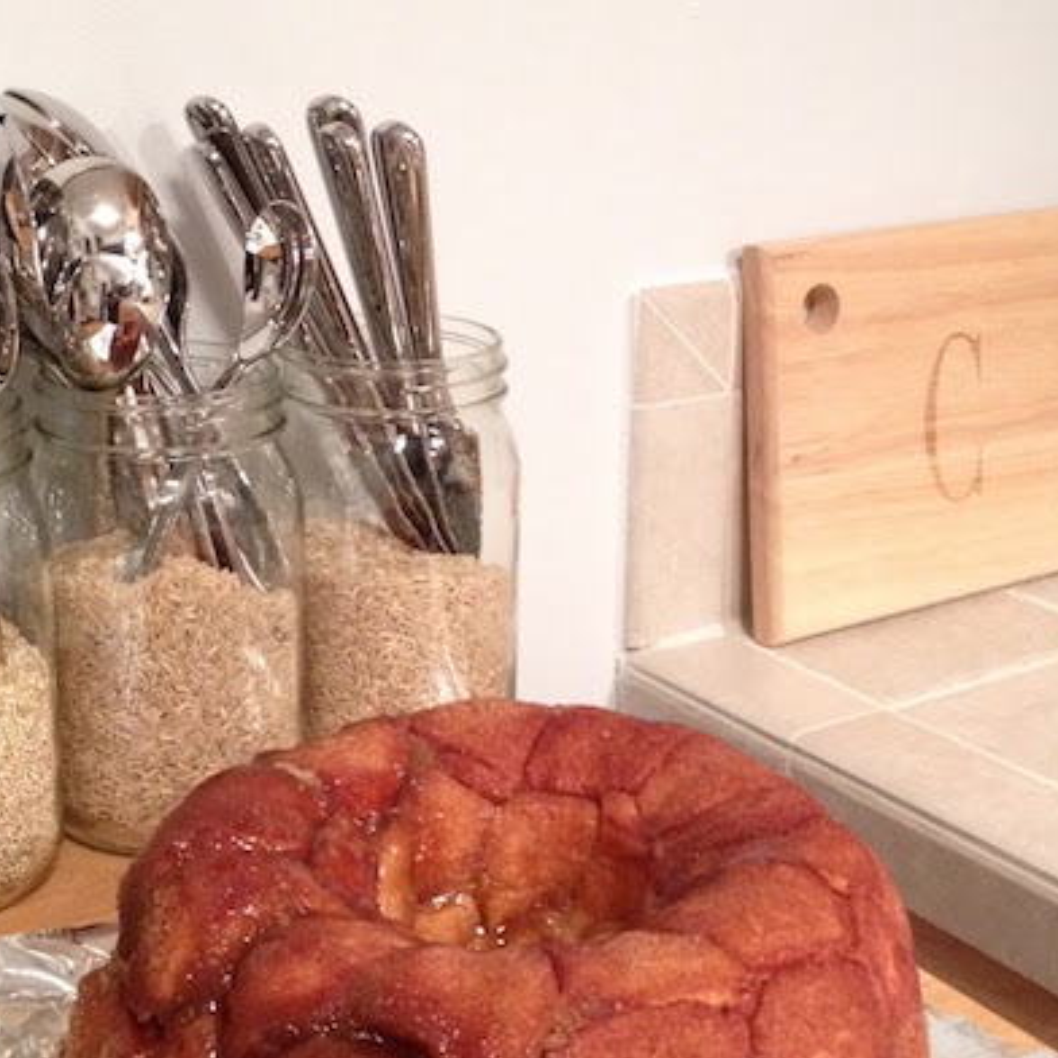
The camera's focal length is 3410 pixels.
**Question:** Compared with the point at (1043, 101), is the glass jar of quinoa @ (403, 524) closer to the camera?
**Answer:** yes

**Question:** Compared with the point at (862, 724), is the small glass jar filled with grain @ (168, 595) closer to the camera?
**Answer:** yes

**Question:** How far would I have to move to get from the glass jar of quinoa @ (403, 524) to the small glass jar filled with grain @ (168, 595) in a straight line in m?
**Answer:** 0.11 m

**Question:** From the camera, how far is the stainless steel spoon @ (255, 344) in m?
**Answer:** 1.25 m

